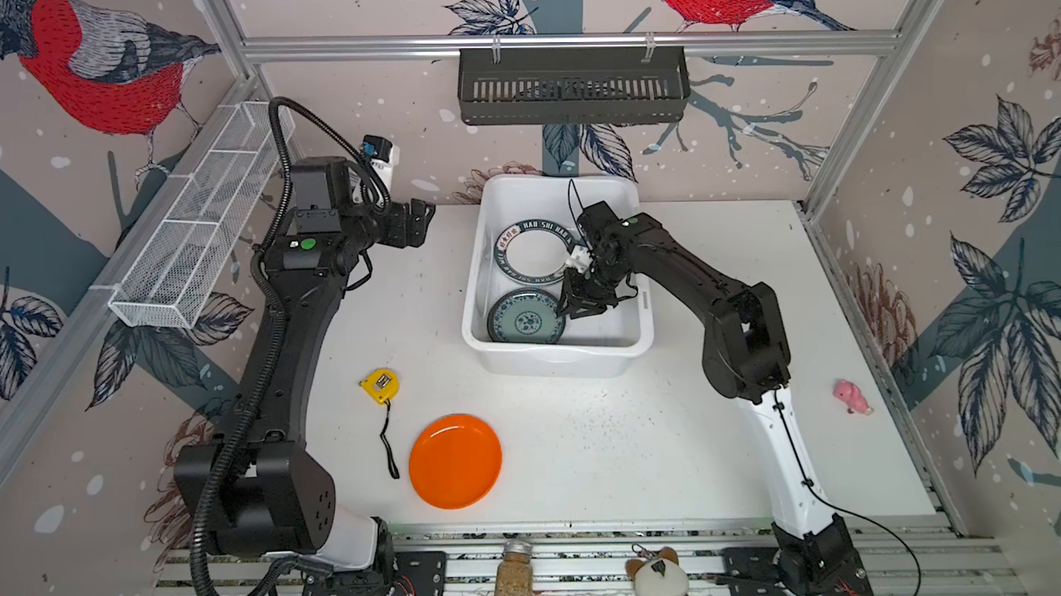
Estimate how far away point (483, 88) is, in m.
0.952
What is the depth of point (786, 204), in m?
1.244
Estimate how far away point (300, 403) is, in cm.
47.1
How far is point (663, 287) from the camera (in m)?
0.742
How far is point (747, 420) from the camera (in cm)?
65.6
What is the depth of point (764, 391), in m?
0.637
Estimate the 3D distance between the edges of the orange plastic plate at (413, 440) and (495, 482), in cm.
15.3
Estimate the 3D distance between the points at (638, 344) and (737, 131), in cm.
57.7
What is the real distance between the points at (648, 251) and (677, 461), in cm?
37.7
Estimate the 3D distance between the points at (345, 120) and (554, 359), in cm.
67.6
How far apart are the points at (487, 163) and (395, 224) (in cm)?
50.8
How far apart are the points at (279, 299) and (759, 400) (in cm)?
55.9
